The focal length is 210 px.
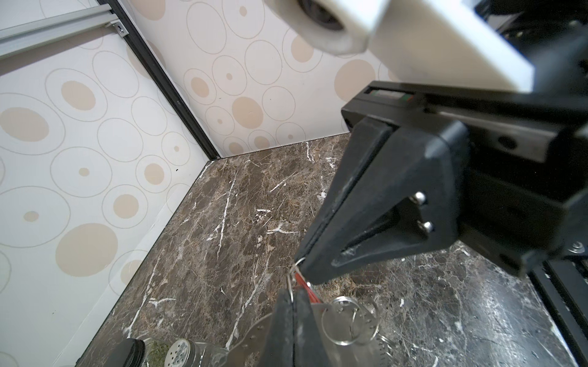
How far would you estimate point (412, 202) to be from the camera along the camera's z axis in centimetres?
9.2

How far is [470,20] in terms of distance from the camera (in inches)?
2.51

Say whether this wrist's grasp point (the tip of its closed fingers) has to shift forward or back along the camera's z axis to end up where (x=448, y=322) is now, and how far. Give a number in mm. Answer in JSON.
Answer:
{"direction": "forward", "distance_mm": 151}

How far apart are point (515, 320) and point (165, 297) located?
53.9 centimetres

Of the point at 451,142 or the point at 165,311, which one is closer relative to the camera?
the point at 451,142

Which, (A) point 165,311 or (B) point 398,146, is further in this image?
(A) point 165,311

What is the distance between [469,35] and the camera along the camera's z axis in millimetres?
65

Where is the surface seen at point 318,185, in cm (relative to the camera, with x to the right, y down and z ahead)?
(6.1, 0.3, 47.1)

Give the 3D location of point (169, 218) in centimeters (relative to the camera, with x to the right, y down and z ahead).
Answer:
(-36.8, 9.9, 61.7)

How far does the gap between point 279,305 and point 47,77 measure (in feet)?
2.088

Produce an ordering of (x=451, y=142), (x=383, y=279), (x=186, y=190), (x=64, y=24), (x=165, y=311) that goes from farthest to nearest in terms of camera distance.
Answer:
(x=186, y=190) > (x=64, y=24) > (x=165, y=311) > (x=383, y=279) > (x=451, y=142)

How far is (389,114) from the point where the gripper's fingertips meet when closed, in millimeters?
94

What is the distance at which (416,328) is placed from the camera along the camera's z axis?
251mm

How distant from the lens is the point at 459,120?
0.259ft

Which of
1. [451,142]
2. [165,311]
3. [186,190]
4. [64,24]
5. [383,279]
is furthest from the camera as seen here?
[186,190]

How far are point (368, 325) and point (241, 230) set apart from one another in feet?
0.980

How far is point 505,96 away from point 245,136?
71.5 cm

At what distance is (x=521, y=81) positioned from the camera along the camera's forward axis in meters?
0.067

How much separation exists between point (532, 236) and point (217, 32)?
0.651m

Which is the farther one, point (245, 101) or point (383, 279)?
point (245, 101)

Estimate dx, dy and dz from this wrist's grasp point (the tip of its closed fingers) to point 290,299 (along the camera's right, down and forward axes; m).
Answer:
(0.000, -0.007, -0.010)

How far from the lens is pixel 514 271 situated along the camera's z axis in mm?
84

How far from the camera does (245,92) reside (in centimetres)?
62.1

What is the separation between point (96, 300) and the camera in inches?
17.68

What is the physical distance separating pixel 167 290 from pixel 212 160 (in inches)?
16.71

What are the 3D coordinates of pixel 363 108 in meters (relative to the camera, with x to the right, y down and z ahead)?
(0.039, -0.039, 0.113)

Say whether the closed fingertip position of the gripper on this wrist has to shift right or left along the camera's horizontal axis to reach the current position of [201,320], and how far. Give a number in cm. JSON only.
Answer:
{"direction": "left", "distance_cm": 15.5}
